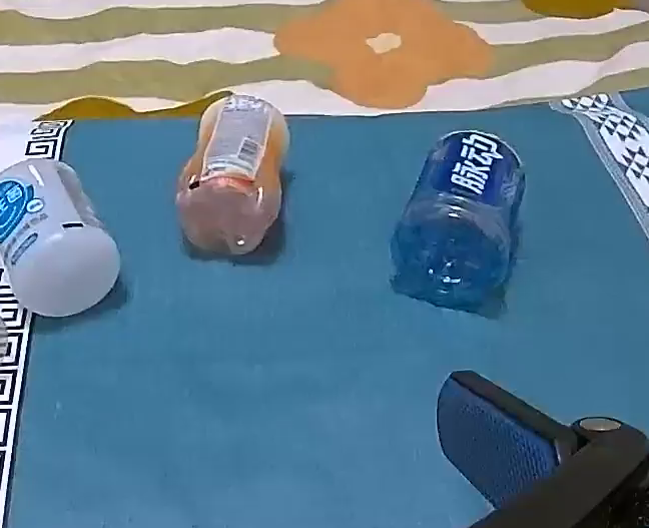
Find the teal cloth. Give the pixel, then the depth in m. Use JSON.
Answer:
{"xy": [263, 398], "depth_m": 0.375}

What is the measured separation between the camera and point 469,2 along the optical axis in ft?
3.518

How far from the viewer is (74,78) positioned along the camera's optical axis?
0.882 meters

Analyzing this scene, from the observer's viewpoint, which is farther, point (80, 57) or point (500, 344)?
point (80, 57)

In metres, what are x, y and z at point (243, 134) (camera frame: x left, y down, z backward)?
(0.047, -0.075, -0.431)

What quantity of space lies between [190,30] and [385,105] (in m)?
0.294

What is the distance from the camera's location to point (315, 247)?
1.473ft

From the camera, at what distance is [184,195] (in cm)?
40.8

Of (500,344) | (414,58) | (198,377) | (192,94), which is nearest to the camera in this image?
(198,377)

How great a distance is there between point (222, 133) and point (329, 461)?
0.648ft

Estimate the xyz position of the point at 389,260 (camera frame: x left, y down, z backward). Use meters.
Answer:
(-0.039, -0.001, -0.447)

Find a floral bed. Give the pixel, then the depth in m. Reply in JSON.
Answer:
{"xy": [111, 15], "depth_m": 0.981}

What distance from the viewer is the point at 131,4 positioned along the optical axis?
39.48 inches

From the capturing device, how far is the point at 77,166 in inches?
19.11

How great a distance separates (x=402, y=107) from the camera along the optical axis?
0.891m

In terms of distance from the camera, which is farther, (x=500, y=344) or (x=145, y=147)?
(x=145, y=147)

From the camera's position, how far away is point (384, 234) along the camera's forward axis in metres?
0.461

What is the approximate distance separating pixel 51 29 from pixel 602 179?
2.535 ft

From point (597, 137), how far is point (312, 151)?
0.226 m
